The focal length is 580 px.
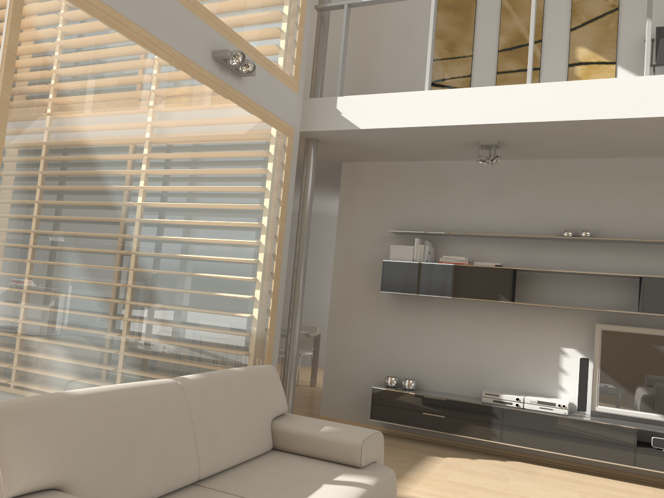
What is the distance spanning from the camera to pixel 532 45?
4.43 meters

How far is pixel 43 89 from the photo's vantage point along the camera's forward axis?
2.74 m

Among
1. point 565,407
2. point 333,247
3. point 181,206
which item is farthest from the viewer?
point 333,247

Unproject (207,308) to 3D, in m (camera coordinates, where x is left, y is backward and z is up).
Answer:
(0.87, -4.01, -0.42)

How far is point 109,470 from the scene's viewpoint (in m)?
2.02

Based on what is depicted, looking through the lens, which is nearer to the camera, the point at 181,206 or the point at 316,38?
the point at 181,206

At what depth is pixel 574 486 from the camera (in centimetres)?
436

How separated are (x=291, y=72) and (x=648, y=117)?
2.78m

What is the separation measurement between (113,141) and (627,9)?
462cm

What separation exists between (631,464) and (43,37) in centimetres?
491

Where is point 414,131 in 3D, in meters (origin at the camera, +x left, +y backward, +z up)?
(-0.69, -4.81, 0.98)

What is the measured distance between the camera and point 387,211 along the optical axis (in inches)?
231

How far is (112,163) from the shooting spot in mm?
3154

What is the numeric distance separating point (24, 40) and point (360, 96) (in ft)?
9.30

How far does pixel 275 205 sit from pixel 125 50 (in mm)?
1881

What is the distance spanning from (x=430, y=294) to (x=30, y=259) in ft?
11.4

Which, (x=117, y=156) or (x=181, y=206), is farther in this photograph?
(x=181, y=206)

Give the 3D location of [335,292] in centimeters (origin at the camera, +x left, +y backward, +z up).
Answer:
(-4, -600, -46)

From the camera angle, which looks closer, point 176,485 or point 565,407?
point 176,485

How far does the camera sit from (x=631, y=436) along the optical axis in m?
4.52

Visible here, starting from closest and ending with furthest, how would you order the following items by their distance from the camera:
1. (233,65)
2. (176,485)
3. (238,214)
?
1. (176,485)
2. (233,65)
3. (238,214)

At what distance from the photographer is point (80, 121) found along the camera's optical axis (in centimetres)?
294

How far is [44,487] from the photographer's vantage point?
1.79 m
